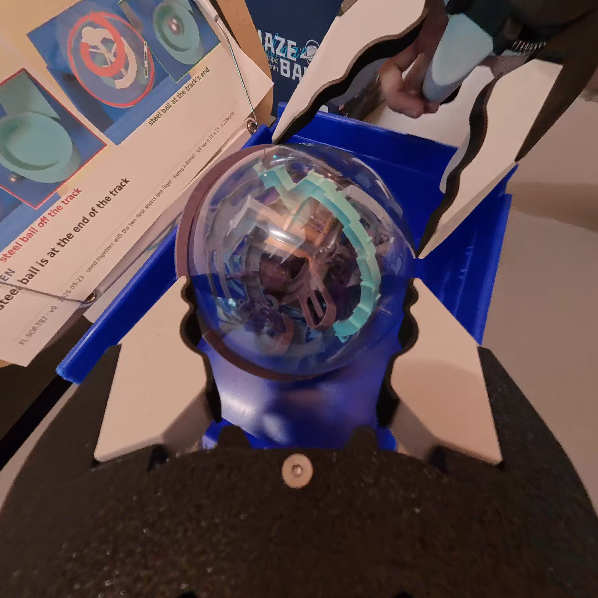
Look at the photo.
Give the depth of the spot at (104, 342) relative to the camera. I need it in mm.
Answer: About 167 millimeters
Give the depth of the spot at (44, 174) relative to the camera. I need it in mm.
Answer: About 145 millimeters
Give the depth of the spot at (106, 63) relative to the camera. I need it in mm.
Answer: About 157 millimeters
